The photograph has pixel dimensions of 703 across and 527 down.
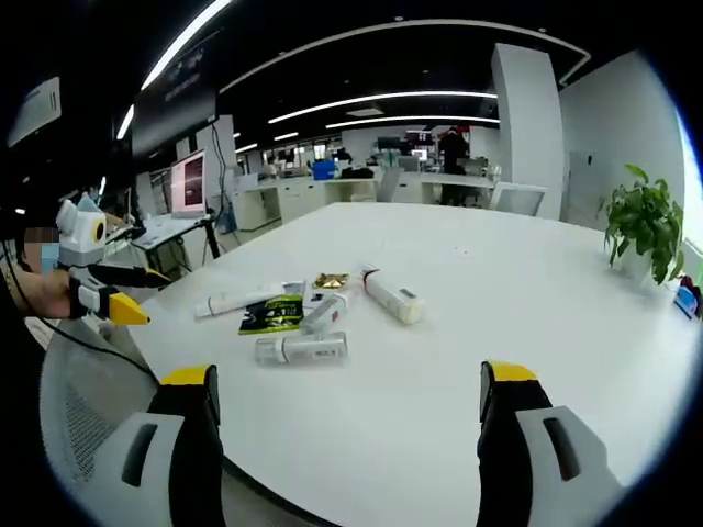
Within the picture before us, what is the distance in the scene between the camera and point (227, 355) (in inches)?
11.85

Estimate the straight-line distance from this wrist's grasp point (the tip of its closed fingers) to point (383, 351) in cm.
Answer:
18.2

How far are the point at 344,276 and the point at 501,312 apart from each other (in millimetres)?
322

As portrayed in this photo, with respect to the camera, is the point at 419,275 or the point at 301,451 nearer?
the point at 301,451

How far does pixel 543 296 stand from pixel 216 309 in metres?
0.64

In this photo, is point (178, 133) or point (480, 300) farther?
point (178, 133)

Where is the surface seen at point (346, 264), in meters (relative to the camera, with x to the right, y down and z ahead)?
(-0.004, 0.000, 0.557)

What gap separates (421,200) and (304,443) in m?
2.48

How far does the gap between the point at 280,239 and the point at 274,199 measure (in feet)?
11.14

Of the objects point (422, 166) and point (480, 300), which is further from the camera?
point (422, 166)

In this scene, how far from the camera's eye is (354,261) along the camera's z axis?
563 mm

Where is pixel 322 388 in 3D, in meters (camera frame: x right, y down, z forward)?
(-0.031, 0.148, 0.248)

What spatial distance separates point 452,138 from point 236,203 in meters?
3.91

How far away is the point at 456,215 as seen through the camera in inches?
34.35

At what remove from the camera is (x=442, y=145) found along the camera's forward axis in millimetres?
3522

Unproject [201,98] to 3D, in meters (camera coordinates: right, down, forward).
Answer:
(-0.443, -0.502, 0.461)

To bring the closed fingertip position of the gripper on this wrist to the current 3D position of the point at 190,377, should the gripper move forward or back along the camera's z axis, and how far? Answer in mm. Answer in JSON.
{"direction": "back", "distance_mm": 51}

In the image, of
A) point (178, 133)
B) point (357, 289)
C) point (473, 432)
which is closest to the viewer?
point (473, 432)

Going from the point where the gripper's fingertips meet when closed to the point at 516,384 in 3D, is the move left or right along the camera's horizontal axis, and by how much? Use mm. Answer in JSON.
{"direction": "right", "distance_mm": 59}

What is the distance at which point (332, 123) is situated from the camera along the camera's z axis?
531.4 centimetres

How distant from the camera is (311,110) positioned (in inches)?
179.95

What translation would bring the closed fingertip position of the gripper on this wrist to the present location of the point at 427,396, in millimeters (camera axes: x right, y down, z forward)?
(79, 95, 93)

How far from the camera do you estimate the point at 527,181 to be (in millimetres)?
1967

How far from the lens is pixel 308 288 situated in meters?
0.47

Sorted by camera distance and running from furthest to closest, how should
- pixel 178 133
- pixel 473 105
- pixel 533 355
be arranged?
pixel 473 105 > pixel 178 133 > pixel 533 355

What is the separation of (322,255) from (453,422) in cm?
50.5

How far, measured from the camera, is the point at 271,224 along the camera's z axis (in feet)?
12.75
